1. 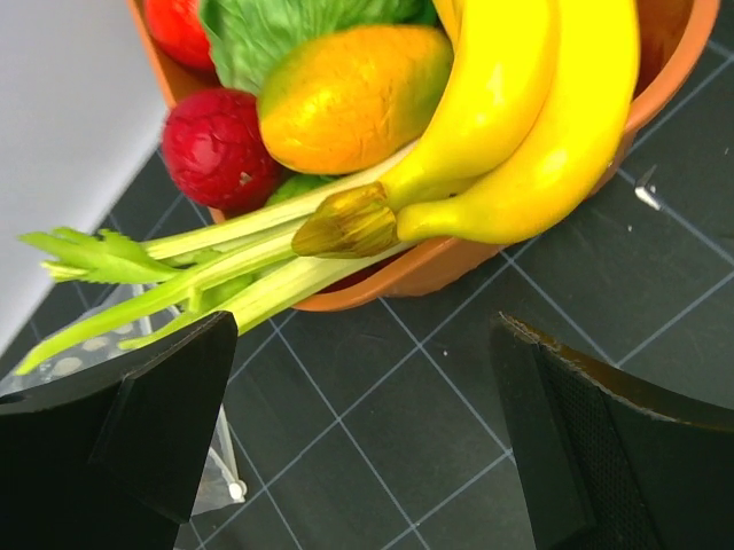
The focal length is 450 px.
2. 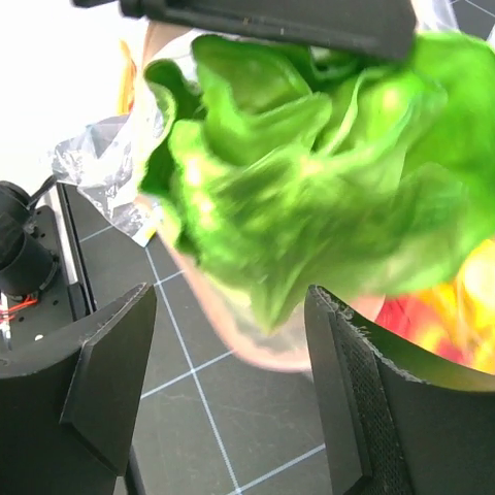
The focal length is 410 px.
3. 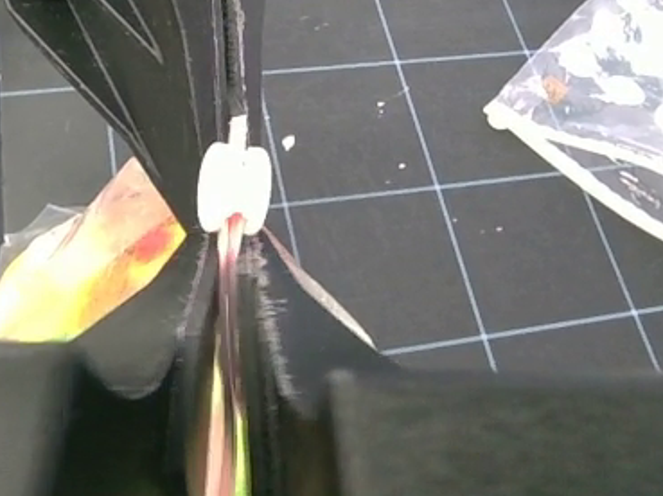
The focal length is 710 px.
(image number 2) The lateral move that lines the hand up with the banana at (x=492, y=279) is 11.7 cm to the right.
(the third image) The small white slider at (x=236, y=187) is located 2.1 cm from the end effector's fingertips.
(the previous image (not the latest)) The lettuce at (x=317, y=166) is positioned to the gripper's right.
